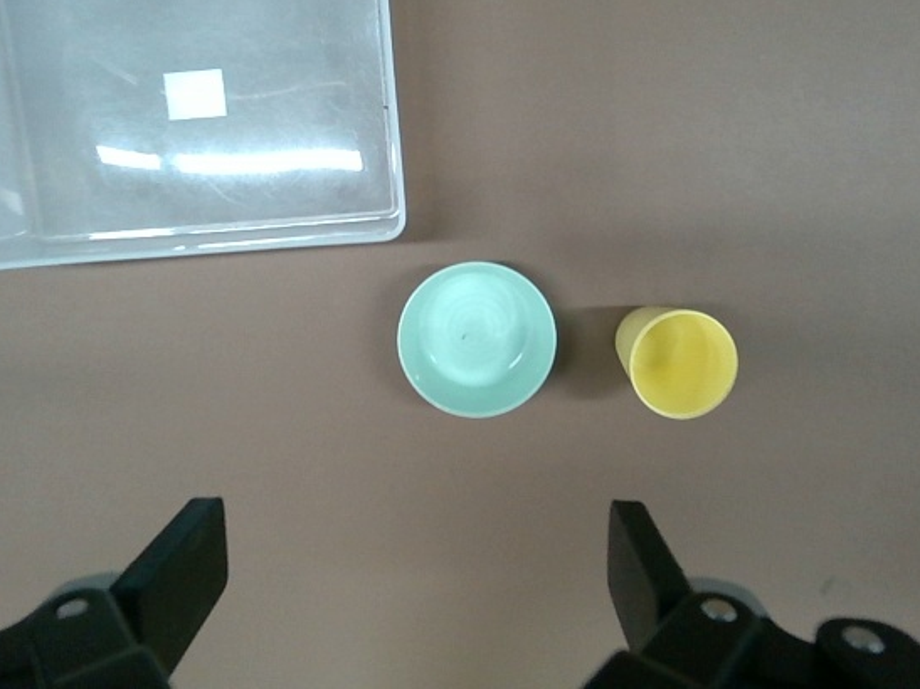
Along the hand's up/down axis, how far is the tub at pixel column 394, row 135 from the gripper's pointing line in inches? -> 5.6 inches up
please estimate depth for the tub
Answer in inches. -> approximately 17.1 inches
How should I move, left or right, to get my gripper in line with the bowl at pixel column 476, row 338? -> right
How far does the arm still need to advance before the fingertips are even with the cup in inches? -> approximately 13.5 inches
depth of the bowl
Answer in inches. -> approximately 21.1 inches
